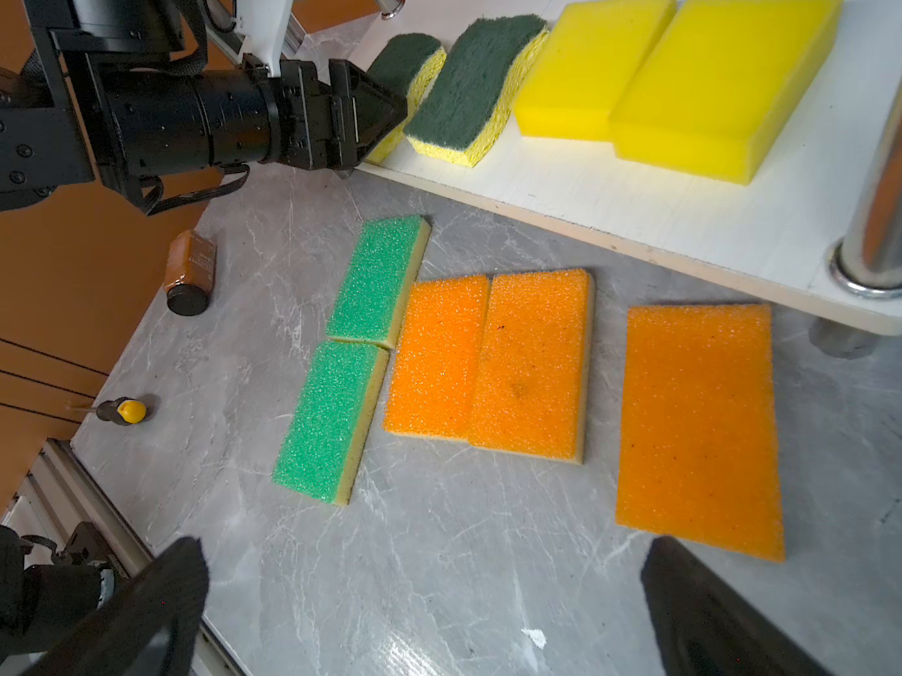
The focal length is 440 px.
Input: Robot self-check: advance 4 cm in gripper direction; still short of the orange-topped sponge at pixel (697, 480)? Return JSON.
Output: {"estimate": true}
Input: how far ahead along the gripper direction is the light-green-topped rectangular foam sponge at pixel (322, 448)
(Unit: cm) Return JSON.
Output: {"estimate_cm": 19.9}
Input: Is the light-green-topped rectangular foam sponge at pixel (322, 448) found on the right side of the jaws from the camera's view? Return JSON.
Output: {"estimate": false}
